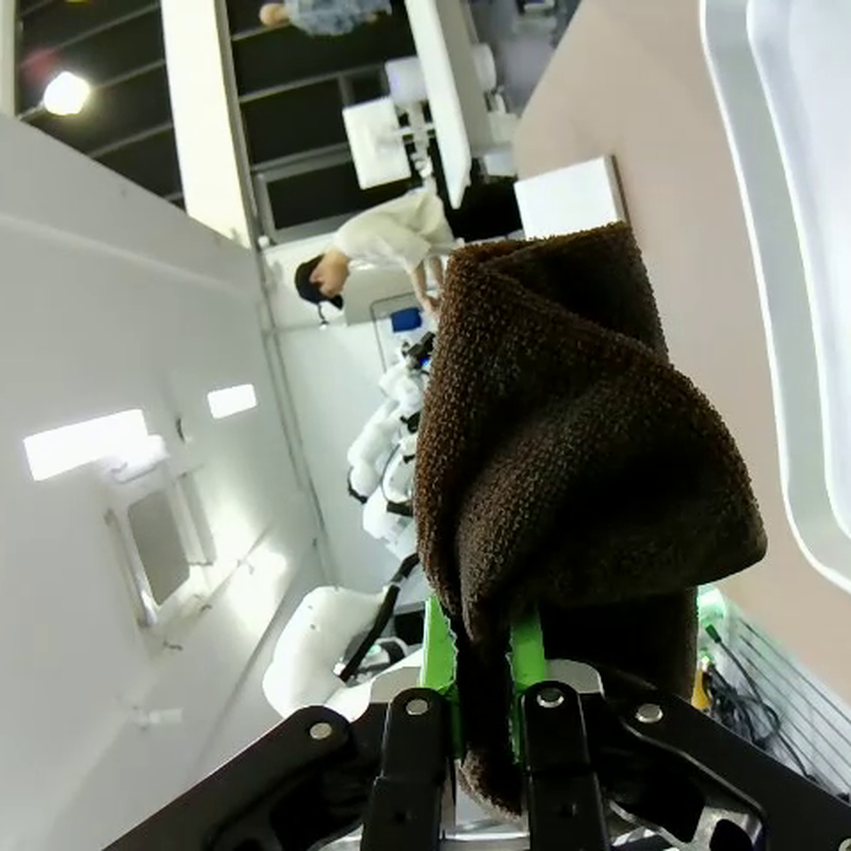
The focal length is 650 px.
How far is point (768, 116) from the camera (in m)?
0.313
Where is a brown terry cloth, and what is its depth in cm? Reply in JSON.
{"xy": [575, 444], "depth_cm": 12.3}
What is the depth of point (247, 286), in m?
5.303
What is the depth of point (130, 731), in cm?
213.5
